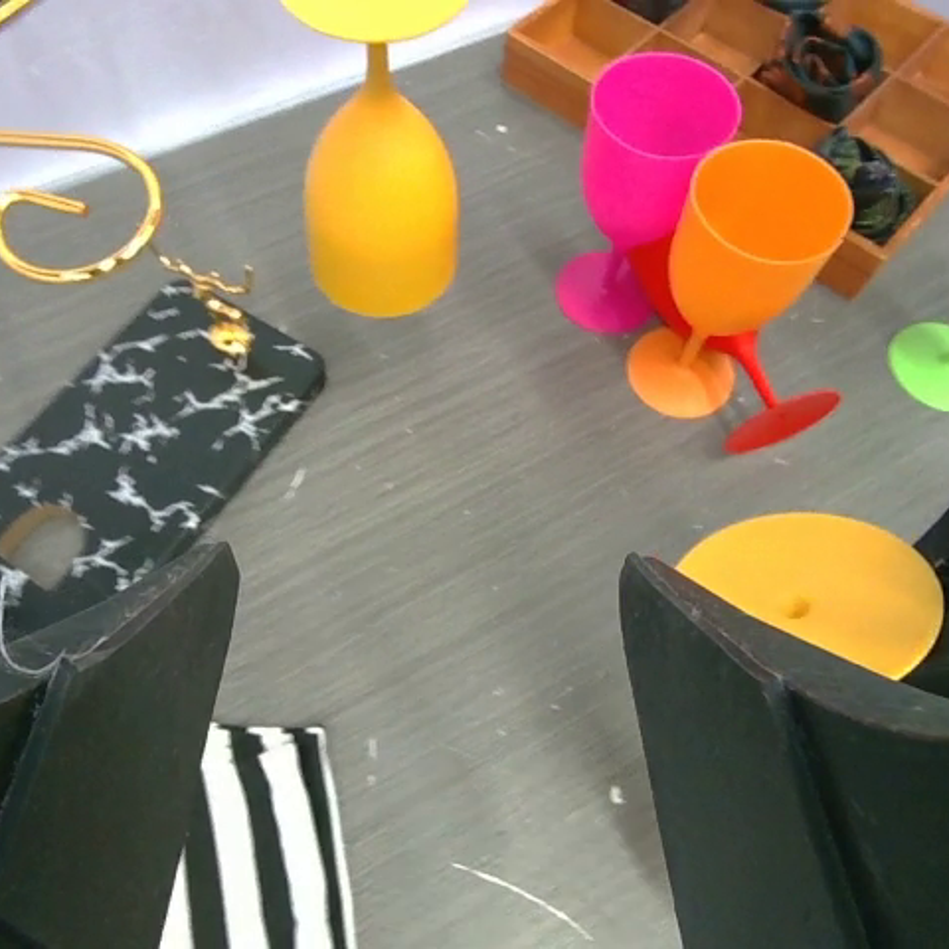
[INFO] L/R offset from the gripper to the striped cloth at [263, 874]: 3.5 inches left.
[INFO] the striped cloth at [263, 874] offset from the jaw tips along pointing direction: 0.5 inches.
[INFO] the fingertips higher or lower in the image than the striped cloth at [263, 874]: Higher.
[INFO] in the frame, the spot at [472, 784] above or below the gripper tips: Below.
